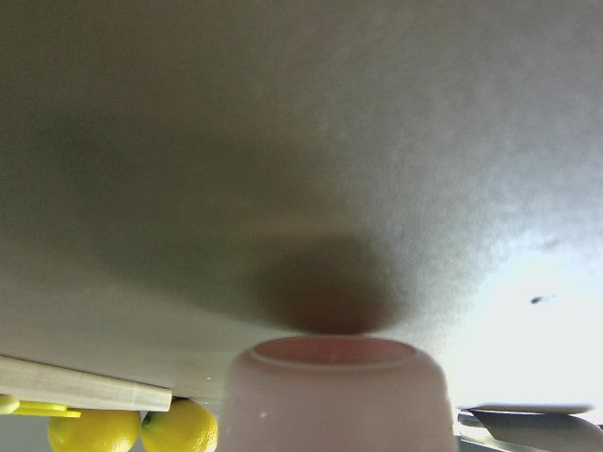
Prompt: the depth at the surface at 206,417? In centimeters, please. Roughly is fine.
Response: Roughly 45 cm.

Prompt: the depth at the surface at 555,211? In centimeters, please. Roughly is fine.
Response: Roughly 6 cm.

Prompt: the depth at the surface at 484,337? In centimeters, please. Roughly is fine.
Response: Roughly 14 cm.

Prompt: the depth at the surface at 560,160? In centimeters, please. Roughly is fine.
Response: Roughly 5 cm.

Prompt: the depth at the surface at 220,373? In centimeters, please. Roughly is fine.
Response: Roughly 25 cm.

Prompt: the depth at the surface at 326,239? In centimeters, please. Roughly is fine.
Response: Roughly 7 cm.

